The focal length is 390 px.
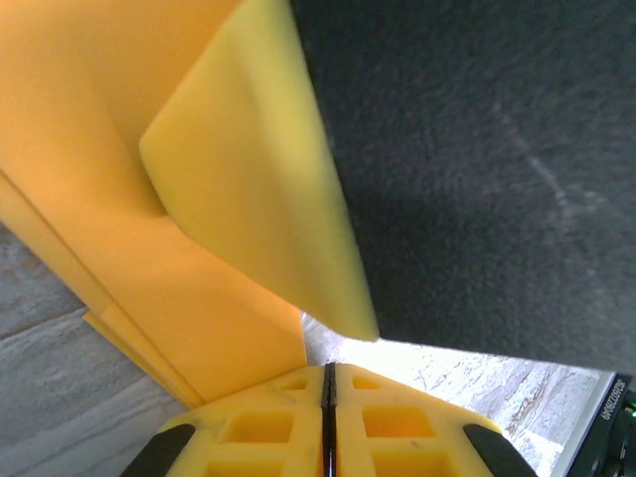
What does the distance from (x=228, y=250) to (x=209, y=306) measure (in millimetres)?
23

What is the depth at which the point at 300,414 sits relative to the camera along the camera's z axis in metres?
0.066

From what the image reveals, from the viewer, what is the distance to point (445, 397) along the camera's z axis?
0.451 feet

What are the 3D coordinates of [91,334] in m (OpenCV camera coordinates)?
(-0.036, 0.015, 0.061)

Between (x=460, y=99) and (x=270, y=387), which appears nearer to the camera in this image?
(x=460, y=99)

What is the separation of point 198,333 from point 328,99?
5.4 cm

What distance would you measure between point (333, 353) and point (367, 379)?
1.9 cm

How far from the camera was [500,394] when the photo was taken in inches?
6.66

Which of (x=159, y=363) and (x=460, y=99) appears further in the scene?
(x=159, y=363)

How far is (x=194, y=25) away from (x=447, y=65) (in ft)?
0.170

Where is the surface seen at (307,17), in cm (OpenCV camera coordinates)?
(-0.1, -1.6, 2.8)

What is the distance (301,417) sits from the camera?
0.065 meters

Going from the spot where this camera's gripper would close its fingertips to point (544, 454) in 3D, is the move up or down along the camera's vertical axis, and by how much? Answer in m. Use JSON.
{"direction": "down", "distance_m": 0.091}

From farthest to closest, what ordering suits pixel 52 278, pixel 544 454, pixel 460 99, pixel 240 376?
pixel 544 454 → pixel 240 376 → pixel 52 278 → pixel 460 99

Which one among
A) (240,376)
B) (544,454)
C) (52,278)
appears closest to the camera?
(52,278)

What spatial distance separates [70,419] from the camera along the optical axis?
0.199 feet

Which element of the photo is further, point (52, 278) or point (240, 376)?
point (240, 376)

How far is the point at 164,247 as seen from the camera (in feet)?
0.210

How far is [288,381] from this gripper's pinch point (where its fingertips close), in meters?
0.017

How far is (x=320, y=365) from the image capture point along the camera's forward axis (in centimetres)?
9.5

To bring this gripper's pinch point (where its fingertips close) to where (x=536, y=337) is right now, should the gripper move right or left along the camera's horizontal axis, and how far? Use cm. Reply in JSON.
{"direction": "right", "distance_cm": 1.9}

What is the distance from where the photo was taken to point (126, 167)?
0.059 metres

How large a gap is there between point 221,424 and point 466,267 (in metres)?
0.049

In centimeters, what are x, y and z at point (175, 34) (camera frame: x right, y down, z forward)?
(-2.3, -3.2, 6.1)

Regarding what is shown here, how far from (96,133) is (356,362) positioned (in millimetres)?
79

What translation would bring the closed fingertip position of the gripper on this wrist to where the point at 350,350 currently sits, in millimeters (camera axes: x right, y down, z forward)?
(6, -6, 8)

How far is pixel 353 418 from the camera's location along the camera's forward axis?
0.211 ft
